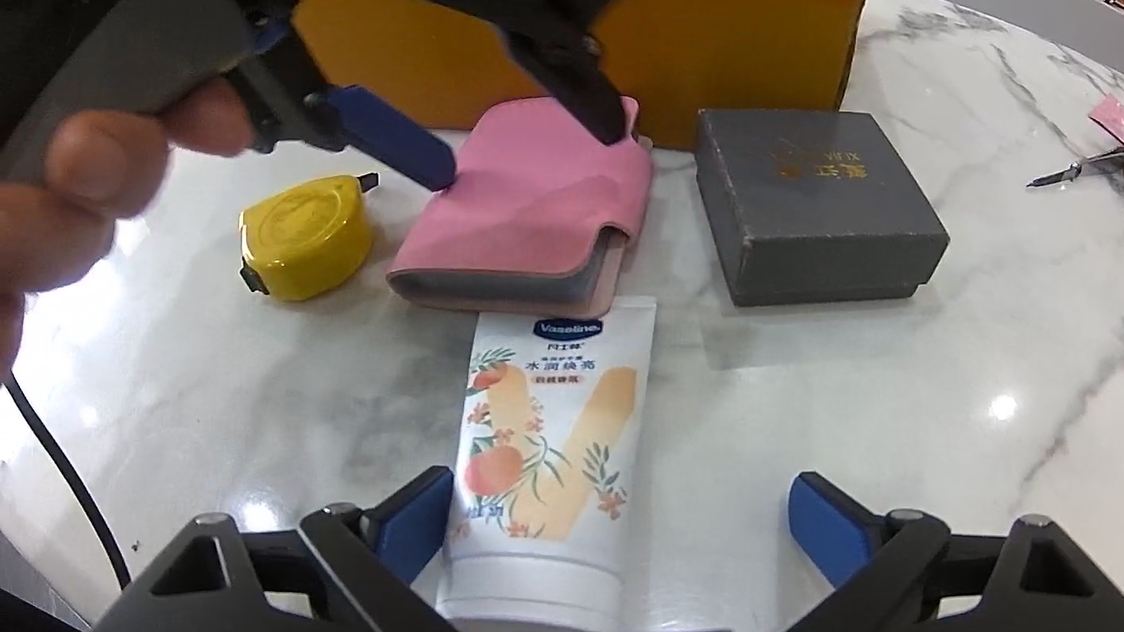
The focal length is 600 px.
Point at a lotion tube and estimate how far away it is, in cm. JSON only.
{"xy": [549, 454], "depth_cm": 14.8}
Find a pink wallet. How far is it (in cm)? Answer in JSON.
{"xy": [527, 213], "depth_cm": 18.7}
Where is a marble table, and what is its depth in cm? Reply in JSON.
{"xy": [1033, 360], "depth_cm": 18.7}
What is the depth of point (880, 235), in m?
0.174
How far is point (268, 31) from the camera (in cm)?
9.6
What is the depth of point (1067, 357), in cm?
18.8
